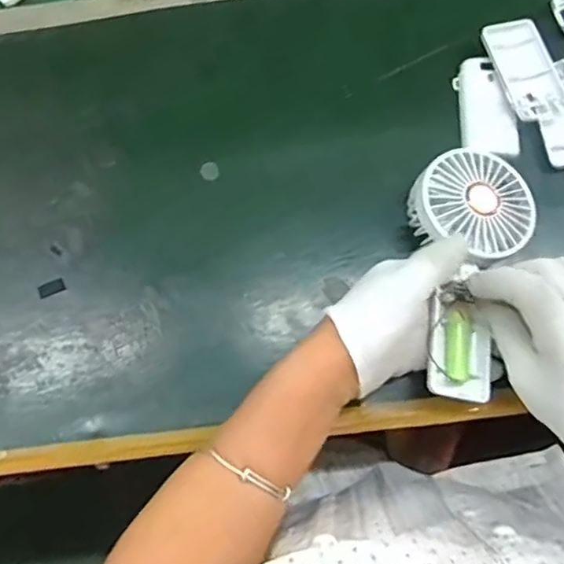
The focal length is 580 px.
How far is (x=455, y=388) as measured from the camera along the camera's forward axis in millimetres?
423

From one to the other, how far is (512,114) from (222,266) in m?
0.273

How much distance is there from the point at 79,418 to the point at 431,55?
1.403ft

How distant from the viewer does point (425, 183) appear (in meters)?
0.437

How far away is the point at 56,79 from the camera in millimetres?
486

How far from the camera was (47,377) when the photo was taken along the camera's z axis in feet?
1.478

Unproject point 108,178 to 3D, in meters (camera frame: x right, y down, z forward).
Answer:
(-0.153, -0.091, 0.489)

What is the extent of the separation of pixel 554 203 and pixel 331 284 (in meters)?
0.191

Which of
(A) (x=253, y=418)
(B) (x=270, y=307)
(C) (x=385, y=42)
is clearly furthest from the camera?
(C) (x=385, y=42)

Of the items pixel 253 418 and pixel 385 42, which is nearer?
pixel 253 418

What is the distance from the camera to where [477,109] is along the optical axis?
0.504m

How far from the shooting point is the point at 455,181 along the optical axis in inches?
17.25

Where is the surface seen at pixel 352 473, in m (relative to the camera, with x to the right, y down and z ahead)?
(0.065, 0.179, 0.570)

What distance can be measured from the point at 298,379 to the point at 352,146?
223 mm

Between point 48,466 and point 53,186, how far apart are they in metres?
0.230

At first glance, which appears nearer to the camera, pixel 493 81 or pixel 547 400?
pixel 547 400

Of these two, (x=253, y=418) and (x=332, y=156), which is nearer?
(x=253, y=418)

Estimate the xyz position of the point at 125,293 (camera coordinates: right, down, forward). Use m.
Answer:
(-0.129, 0.009, 0.467)

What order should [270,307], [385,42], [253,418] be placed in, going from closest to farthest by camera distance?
[253,418]
[270,307]
[385,42]

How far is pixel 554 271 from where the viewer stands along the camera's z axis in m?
0.399

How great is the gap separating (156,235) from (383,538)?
0.286m

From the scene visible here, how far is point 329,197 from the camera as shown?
49.5 centimetres

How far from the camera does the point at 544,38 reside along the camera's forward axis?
50.7cm
